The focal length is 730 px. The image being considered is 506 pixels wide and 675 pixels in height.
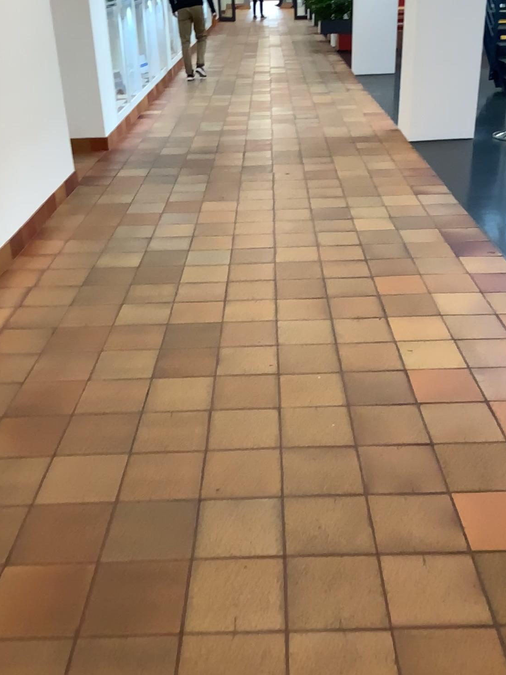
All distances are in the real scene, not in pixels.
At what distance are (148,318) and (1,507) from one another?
1310 mm

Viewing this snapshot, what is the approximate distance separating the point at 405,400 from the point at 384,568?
856 mm

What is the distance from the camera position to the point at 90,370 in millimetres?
2968

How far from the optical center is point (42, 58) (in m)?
4.84

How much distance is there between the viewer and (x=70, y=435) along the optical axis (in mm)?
2566

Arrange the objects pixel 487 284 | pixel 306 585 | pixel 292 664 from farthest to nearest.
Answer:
pixel 487 284
pixel 306 585
pixel 292 664

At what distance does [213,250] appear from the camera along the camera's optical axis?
416 centimetres

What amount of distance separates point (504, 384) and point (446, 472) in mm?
633

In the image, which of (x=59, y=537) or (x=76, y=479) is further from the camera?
(x=76, y=479)

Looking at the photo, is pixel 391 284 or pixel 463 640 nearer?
pixel 463 640

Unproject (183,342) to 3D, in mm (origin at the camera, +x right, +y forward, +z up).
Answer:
(-302, 3154, -22)

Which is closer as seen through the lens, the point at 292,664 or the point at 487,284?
the point at 292,664

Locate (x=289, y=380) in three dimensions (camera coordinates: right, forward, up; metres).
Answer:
(0.14, 2.84, -0.17)

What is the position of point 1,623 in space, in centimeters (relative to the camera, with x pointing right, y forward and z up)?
(-62, 185, -70)

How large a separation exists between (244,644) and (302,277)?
227 cm

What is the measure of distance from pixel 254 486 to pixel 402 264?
6.52 feet

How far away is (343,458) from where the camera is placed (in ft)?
7.83

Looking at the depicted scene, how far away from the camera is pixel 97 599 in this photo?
1899mm

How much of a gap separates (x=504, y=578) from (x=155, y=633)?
89 cm

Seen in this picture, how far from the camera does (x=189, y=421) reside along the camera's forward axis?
262 centimetres

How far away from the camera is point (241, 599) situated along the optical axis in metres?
1.87

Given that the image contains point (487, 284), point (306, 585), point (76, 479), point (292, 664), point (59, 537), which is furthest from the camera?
point (487, 284)

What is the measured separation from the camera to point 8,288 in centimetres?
373
